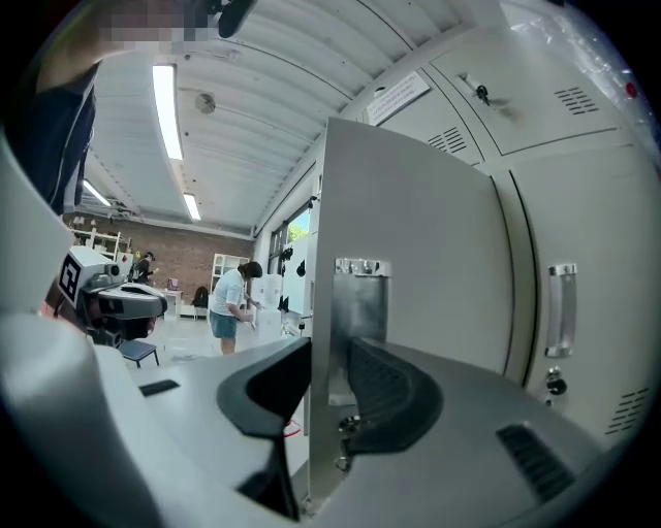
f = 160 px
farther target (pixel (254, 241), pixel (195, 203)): pixel (254, 241)
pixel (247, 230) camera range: 430 centimeters
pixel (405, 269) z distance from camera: 11 centimeters
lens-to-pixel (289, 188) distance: 230 centimeters
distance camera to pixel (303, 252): 244 centimeters
